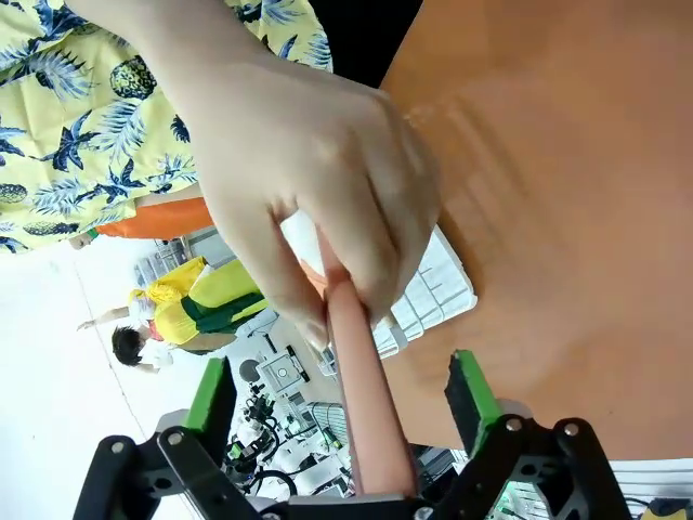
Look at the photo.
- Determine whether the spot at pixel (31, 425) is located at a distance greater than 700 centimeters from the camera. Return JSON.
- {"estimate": false}
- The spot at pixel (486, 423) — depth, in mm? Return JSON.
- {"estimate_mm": 100}
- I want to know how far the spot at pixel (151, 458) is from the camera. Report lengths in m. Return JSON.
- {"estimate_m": 0.091}
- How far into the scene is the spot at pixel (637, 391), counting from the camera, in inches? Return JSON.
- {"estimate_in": 13.0}
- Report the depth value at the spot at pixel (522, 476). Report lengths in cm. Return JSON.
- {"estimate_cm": 9.0}
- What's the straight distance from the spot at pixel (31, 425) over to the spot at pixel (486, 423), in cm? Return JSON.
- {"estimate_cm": 524.4}
